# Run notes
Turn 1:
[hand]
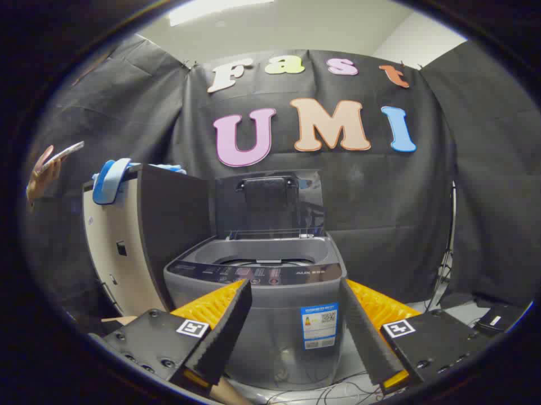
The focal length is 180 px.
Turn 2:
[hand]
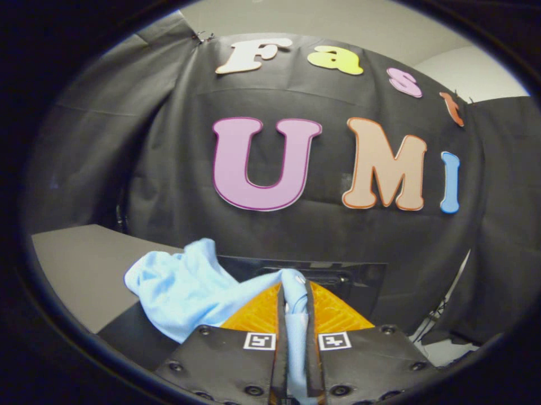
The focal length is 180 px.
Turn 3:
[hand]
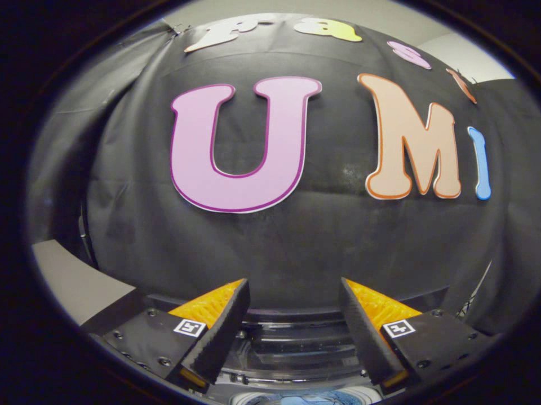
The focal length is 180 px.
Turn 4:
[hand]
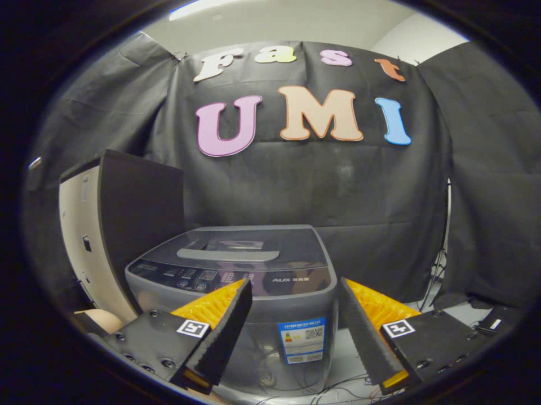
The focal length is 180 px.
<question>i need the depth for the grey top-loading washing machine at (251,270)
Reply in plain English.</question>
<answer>I'd say 0.264m.</answer>
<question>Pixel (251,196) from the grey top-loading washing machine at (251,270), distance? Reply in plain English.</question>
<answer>About 0.476m, straight-line.</answer>
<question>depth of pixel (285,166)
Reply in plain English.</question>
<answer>About 0.685m from the camera.</answer>
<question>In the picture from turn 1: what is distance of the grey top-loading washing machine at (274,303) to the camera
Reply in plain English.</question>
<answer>Estimated at 0.246m.</answer>
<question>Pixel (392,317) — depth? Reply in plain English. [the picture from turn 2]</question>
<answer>That's 0.509m.</answer>
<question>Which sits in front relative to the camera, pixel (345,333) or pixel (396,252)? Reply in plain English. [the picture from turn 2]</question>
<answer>That would be pixel (345,333).</answer>
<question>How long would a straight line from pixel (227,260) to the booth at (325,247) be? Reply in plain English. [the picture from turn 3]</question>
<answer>approx 0.194m</answer>
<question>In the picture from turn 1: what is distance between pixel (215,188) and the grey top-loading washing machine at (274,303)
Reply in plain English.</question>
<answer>Best guess: 0.484m.</answer>
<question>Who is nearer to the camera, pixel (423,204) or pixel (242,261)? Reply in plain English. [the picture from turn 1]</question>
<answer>Closer: pixel (242,261)</answer>
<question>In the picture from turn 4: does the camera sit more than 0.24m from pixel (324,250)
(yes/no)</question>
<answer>Yes</answer>
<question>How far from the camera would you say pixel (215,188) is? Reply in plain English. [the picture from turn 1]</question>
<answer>Approximately 0.624m.</answer>
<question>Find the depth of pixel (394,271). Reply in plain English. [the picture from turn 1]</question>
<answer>It's roughly 0.695m from the lens.</answer>
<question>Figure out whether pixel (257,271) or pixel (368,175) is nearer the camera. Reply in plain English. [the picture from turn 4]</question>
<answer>pixel (257,271)</answer>
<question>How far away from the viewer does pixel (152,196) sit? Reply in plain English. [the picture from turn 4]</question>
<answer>Roughly 0.380m.</answer>
